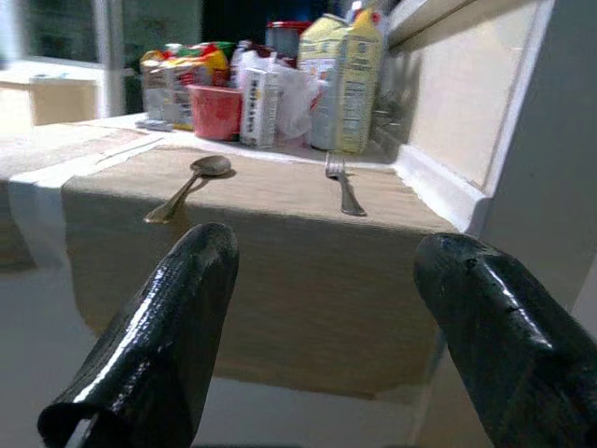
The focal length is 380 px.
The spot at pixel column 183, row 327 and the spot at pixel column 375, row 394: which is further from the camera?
The spot at pixel column 375, row 394.
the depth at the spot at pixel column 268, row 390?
391 millimeters.
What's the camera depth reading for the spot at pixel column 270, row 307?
338 millimeters.
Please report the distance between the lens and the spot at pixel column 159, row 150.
494 millimeters.
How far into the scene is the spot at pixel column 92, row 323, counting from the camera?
353 millimeters.
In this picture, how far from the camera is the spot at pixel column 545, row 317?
63 millimeters.
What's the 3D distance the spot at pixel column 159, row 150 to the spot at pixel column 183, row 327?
472 millimeters.
